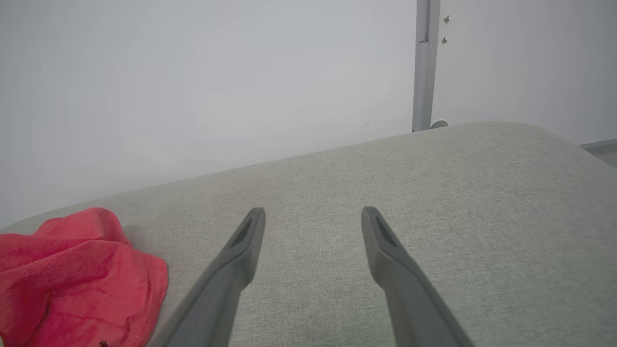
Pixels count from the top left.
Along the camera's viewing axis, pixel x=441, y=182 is 27 cm out.
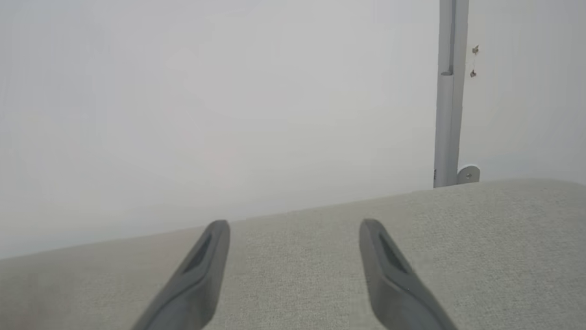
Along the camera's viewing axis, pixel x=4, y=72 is 50 cm out.
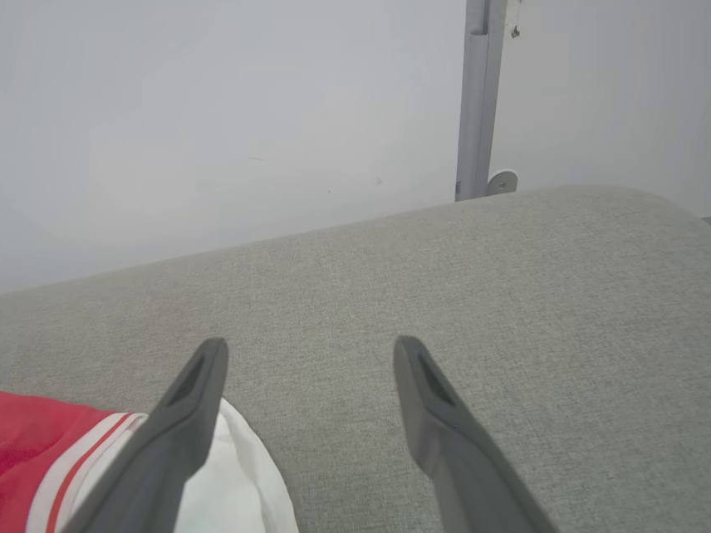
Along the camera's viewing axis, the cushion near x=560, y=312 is 28 cm out.
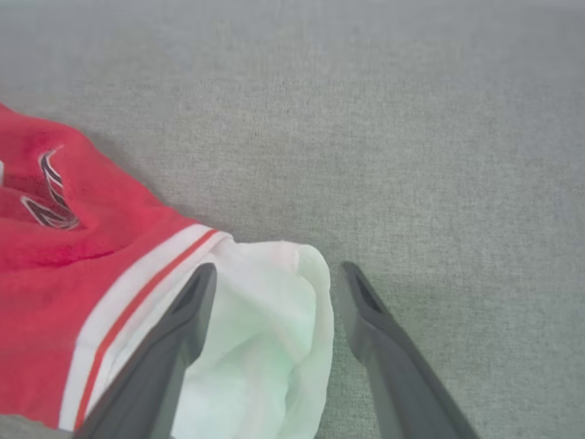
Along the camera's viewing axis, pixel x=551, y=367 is 16 cm out.
